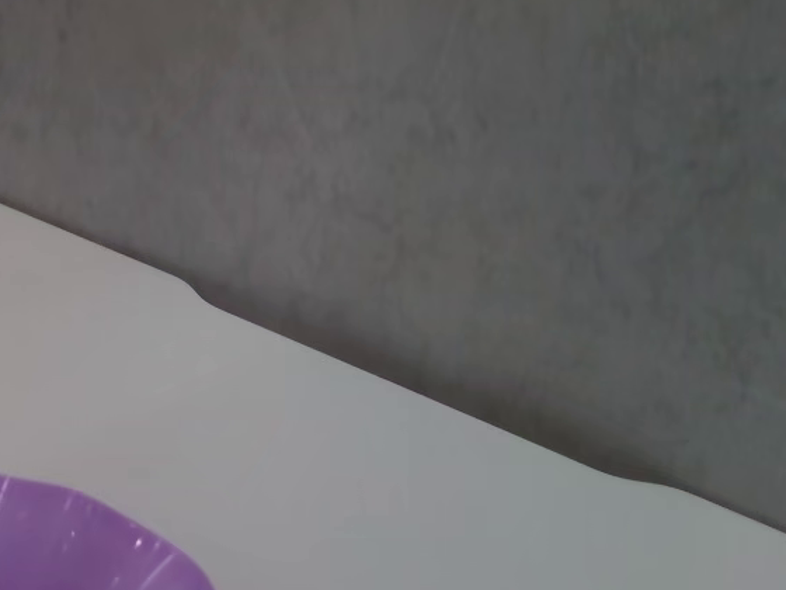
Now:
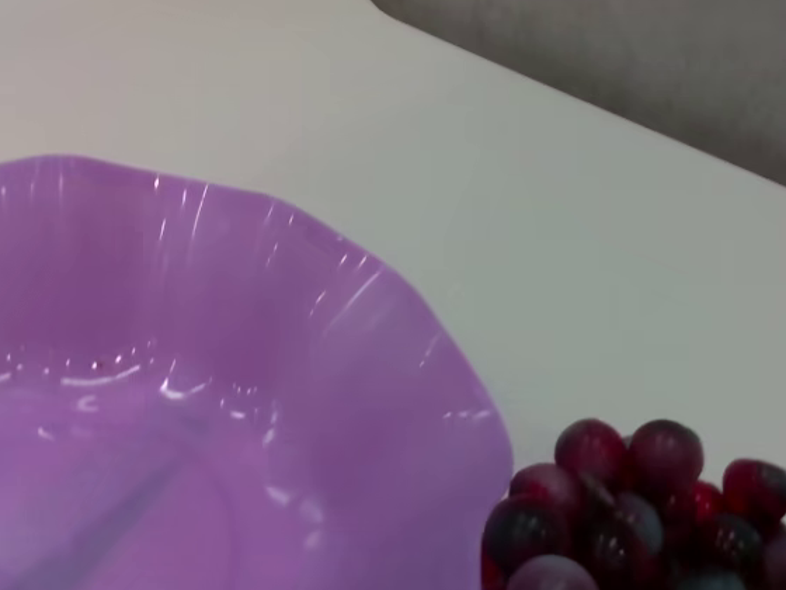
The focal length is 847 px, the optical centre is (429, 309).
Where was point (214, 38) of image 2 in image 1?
[36, 327]
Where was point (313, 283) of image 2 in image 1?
[107, 567]
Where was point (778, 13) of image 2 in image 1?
[541, 308]
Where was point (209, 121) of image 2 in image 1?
[22, 408]
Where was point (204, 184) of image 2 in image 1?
[4, 477]
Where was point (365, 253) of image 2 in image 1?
[158, 539]
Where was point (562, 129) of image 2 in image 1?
[368, 405]
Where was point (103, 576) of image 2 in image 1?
out of view
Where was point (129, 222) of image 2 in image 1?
out of view
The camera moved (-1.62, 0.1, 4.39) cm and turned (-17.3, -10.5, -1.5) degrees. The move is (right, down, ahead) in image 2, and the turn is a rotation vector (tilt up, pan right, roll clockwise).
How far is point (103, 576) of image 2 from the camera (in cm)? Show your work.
In image 1: out of view, so can't triangulate
Depth by eye ≈ 22.6 cm
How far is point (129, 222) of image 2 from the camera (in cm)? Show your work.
In image 1: out of view, so can't triangulate
Depth by eye ≈ 27.5 cm
